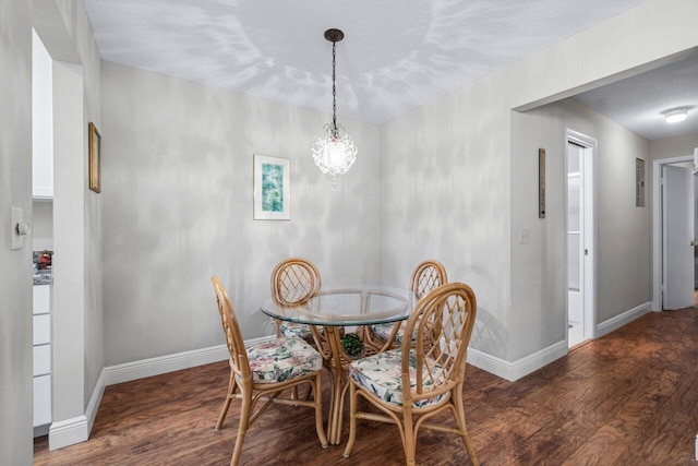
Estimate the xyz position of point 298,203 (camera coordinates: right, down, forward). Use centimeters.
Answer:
(-52, -30, 352)

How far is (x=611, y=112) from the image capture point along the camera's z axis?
12.1ft

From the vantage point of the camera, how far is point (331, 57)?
8.41 feet

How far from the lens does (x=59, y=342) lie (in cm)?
192

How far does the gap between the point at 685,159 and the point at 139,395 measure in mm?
6466

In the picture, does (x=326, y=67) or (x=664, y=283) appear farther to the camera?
(x=664, y=283)

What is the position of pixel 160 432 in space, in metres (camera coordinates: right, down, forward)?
(-1.11, 1.17, 2.03)

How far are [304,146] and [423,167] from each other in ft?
4.05

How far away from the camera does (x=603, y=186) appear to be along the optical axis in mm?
3783

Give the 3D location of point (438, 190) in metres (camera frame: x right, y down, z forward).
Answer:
(0.87, -0.41, 3.36)

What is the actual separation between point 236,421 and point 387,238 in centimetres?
248

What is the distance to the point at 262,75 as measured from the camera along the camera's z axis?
2.85 meters

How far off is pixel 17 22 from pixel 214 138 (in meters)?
2.02

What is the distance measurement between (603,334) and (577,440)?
91.6 inches

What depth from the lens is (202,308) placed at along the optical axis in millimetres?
2996

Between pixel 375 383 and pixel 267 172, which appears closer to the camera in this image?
pixel 375 383

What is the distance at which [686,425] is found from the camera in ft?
6.81

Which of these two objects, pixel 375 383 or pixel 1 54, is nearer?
pixel 1 54

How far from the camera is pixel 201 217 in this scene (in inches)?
117

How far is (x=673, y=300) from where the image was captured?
477cm

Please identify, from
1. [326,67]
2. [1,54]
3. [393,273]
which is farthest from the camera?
[393,273]

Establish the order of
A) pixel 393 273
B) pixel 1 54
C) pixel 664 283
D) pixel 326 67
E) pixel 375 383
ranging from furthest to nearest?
pixel 664 283
pixel 393 273
pixel 326 67
pixel 375 383
pixel 1 54

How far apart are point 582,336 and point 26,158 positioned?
4.57 m
